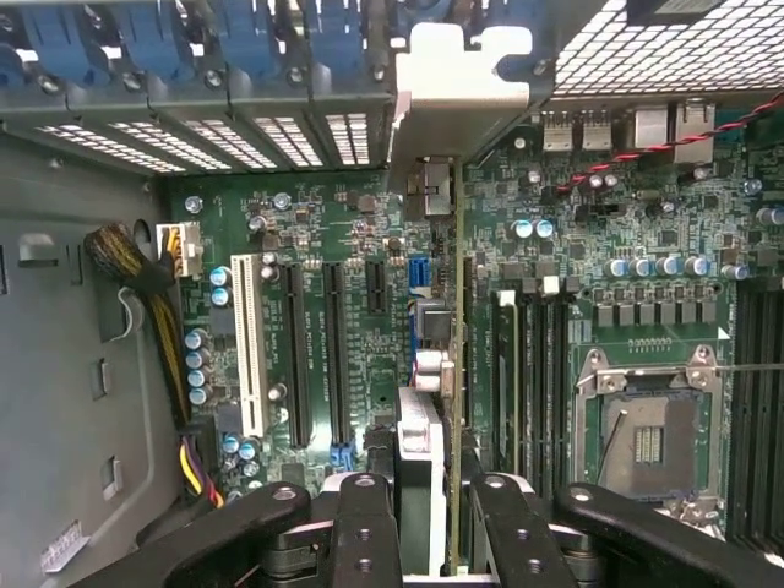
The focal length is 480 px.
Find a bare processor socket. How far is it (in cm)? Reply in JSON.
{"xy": [643, 429], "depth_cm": 24.5}
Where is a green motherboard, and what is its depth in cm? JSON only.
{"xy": [369, 222], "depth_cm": 23.2}
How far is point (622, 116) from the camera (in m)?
0.21
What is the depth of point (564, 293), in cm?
22.1
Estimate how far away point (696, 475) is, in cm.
24.8
